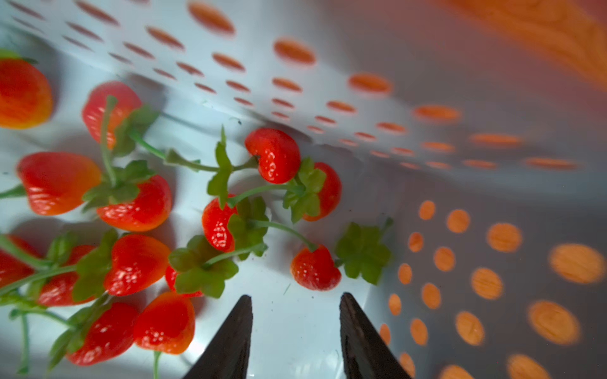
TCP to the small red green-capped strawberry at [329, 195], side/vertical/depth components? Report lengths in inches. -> 0.5 inches to the right; 1.6 inches up; 0.9 inches forward.
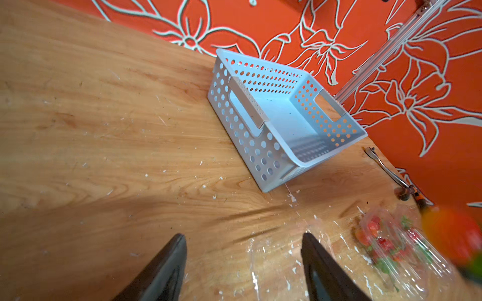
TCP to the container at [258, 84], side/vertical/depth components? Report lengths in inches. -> 1.3 inches to the right; 1.4 inches up; 12.3 inches forward.
